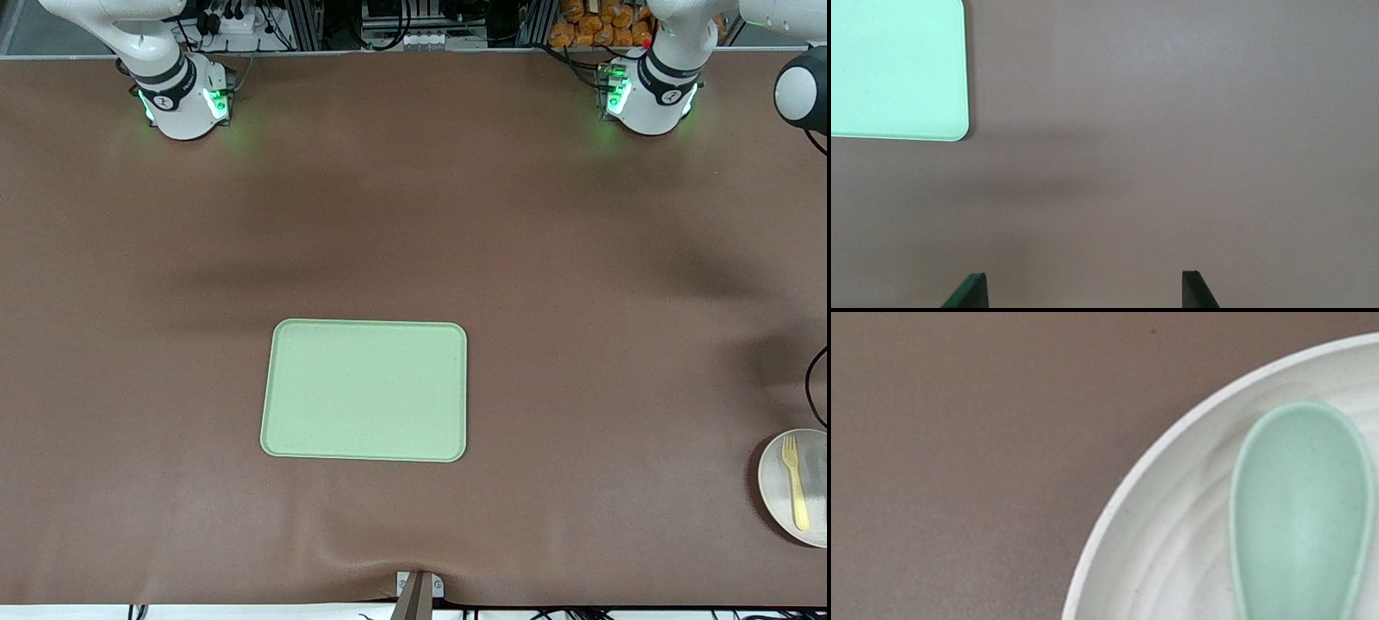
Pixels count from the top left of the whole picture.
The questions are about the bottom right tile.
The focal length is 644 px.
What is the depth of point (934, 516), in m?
0.20
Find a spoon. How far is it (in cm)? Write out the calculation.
Pixel: (1301, 536)
Endpoints: (1234, 580), (1359, 580)
Apparent span = 1359 - 1234 = 125 px
Physical span ≈ 3.3 cm
Depth = focal length × physical span / apparent span = 644 × 3.3 / 125 = 17.0 cm
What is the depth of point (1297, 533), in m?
0.17
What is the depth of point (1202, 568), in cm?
17.9
